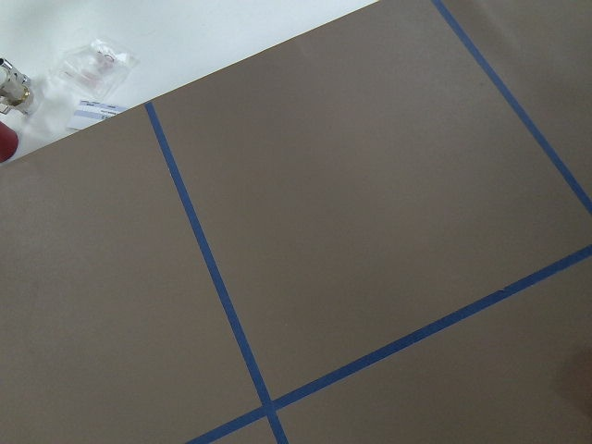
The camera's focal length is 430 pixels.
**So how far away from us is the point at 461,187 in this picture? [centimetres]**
Approximately 48.8 cm.

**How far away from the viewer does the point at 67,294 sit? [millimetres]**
Approximately 491 mm.

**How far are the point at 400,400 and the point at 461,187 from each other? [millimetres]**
Approximately 241 mm.

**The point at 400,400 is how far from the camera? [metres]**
Approximately 0.427 m.

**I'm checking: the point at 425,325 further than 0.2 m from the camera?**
Yep.

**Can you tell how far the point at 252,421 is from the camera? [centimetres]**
Approximately 43.3 cm.

